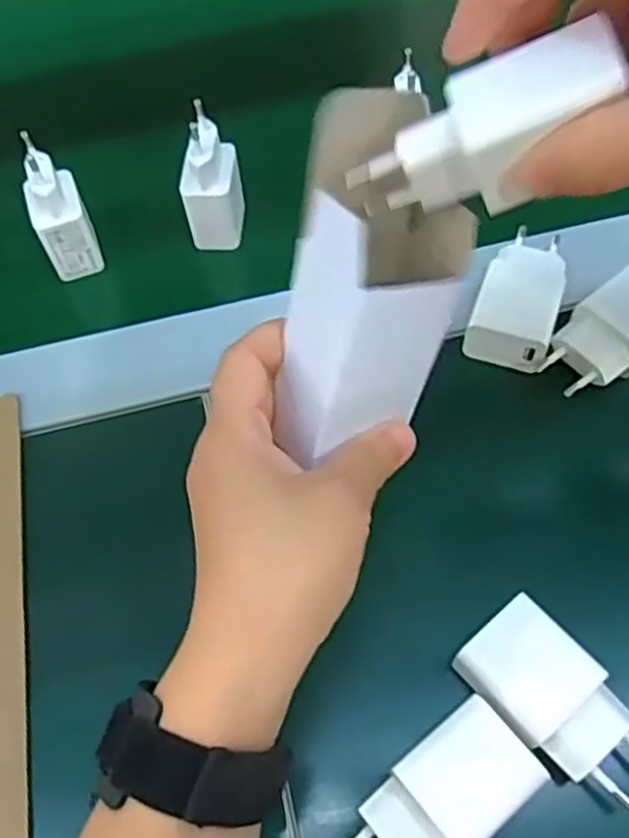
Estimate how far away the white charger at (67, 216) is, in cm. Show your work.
Edge pixels: (23, 131), (82, 279)
Real size: about 8.7 cm
Size in pixels = sqrt((82 - 23)^2 + (279 - 131)^2) = 159 px
Focal length: about 780 px
Depth = focal length * real size / size in pixels = 780 * 8.7 / 159 = 42.7 cm
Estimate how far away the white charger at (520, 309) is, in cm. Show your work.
Edge pixels: (523, 227), (484, 363)
Real size: about 7.2 cm
Size in pixels = sqrt((523 - 484)^2 + (363 - 227)^2) = 141 px
Depth = focal length * real size / size in pixels = 780 * 7.2 / 141 = 39.8 cm
